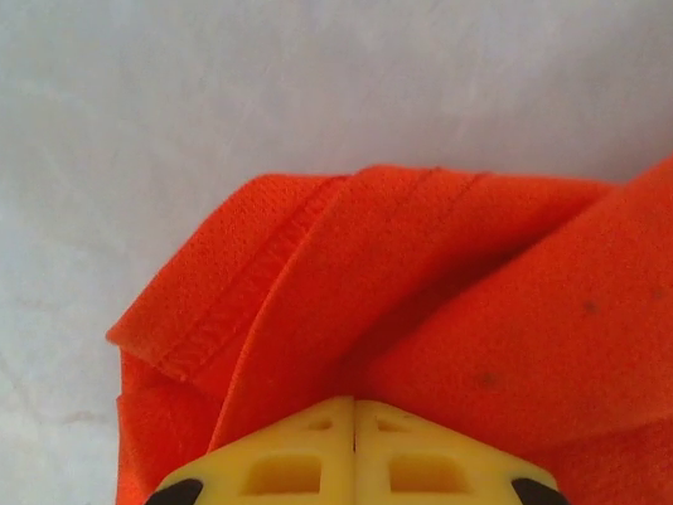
1. So how far away from us is pixel (222, 326) in this picture?
Options: 3.9 inches | 2.4 inches
3.9 inches
2. What is the direct line distance between pixel (222, 326) and pixel (633, 251)?
Options: 2.9 inches | 1.4 inches | 6.1 inches
2.9 inches
3. Kindly provide the distance between pixel (165, 359) and pixel (393, 311).
Options: 0.9 inches | 1.8 inches
1.8 inches
4. Which of these two is further from the camera: pixel (393, 311), pixel (38, 416)?
Options: pixel (38, 416) | pixel (393, 311)
pixel (38, 416)
5. Say which is nearer to the lens: pixel (633, 251) or pixel (47, 28).
Options: pixel (47, 28) | pixel (633, 251)
pixel (633, 251)
6. Need depth of pixel (449, 88) from the camera.
Options: 3.9 inches | 8.2 inches
3.9 inches
7. Any idea how far pixel (47, 28) is from pixel (449, 88)?
Options: 1.3 inches | 2.2 inches | 5.9 inches | 3.6 inches
3.6 inches
8. Does the gap between the lens and pixel (165, 359) exceed 5 inches?
Options: No | Yes
No
